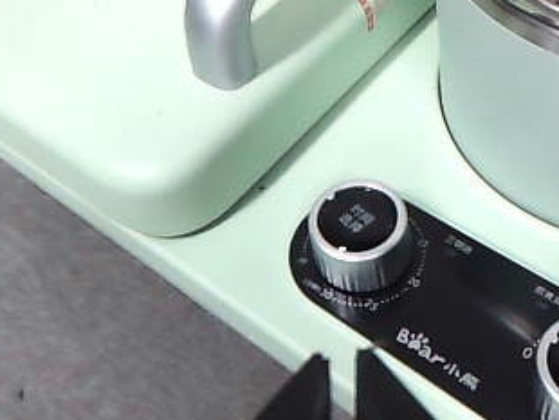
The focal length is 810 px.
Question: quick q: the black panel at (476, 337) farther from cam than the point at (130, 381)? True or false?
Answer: False

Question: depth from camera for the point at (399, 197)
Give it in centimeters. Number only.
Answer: 26.5

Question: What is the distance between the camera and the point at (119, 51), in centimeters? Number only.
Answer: 30.9

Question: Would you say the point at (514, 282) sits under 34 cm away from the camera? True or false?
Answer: True

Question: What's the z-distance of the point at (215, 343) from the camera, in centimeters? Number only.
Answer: 33.2

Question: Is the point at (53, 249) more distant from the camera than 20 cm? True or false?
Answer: True

